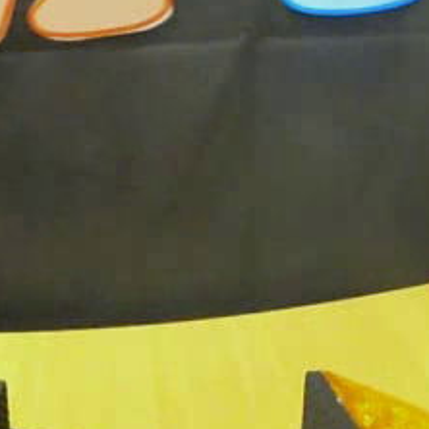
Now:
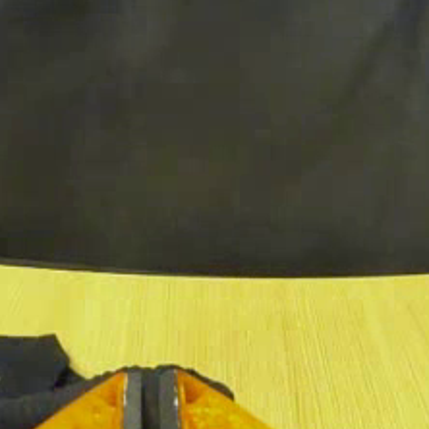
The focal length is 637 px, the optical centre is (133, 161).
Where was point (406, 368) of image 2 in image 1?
[267, 396]
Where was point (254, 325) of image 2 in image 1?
[128, 364]
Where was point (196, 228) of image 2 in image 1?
[77, 288]
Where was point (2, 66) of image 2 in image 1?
out of view
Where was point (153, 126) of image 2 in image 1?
[22, 200]
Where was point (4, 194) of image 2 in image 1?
out of view
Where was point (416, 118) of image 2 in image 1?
[262, 167]
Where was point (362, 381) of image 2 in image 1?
[223, 411]
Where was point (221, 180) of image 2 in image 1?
[91, 242]
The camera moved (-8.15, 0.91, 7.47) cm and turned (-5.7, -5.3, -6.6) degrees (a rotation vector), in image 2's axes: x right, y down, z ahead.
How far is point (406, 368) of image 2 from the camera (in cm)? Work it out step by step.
Match in image 1: (267, 396)
Lens distortion: too large to triangulate
Depth by eye ≈ 47.3 cm
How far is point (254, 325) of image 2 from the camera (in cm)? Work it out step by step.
Match in image 1: (128, 364)
Lens distortion: too large to triangulate
Depth by eye ≈ 55.5 cm
